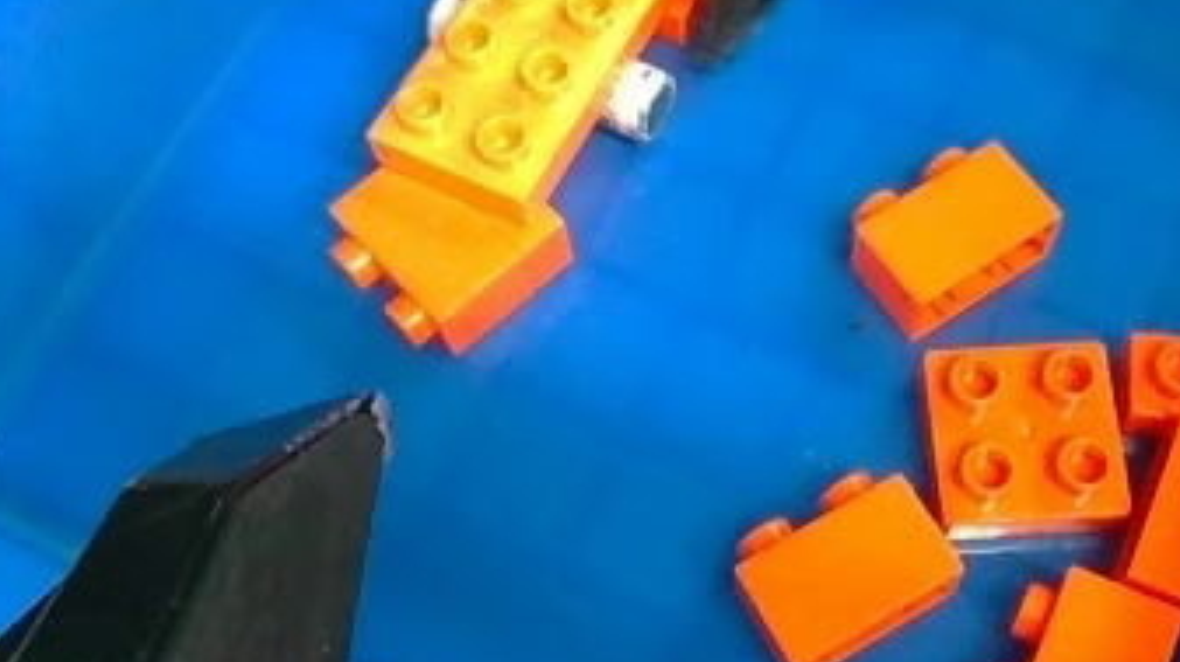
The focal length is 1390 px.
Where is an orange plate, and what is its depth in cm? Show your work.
Position in the image: (849, 579)
Endpoints: (757, 620), (928, 518)
Size in pixels = √((928 − 757)² + (620 − 518)²) = 199 px
Physical size ≈ 2.9 cm
Depth = focal length × physical size ÷ size in pixels = 1390 × 2.9 ÷ 199 = 20.3 cm
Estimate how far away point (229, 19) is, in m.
0.24
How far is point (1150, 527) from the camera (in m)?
0.20
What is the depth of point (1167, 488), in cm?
20.3
